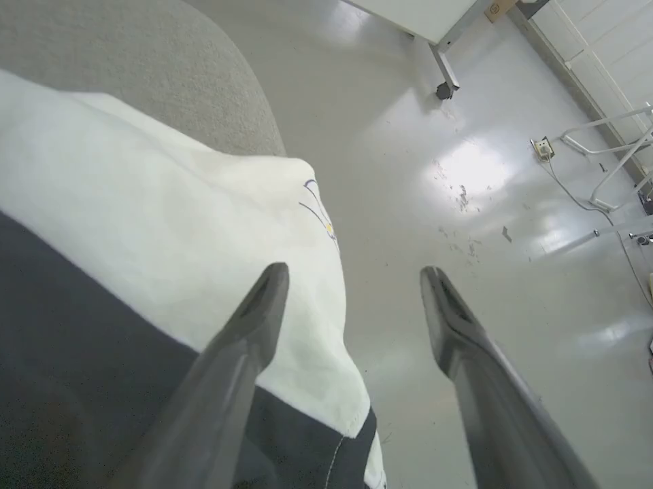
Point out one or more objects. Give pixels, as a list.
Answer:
- glossy pale floor [484,170]

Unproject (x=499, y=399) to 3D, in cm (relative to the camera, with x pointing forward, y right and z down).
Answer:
(6.4, 3.5, 3.1)

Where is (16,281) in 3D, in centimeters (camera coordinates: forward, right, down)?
(13.0, -11.9, 1.4)

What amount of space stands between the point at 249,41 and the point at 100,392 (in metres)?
0.898

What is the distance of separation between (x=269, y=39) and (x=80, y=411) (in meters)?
0.953

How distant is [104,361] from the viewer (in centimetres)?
13.9

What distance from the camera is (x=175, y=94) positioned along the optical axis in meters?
0.217

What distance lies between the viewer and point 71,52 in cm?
18.1

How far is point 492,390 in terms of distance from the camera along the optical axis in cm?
6.7

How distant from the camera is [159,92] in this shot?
209 millimetres

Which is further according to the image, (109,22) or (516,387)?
(109,22)

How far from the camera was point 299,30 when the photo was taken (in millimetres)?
969

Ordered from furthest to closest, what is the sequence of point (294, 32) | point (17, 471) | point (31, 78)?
1. point (294, 32)
2. point (31, 78)
3. point (17, 471)

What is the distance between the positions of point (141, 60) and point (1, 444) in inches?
8.17

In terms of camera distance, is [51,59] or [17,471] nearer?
[17,471]

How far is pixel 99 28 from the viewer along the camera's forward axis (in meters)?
0.198

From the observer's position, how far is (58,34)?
7.10 inches
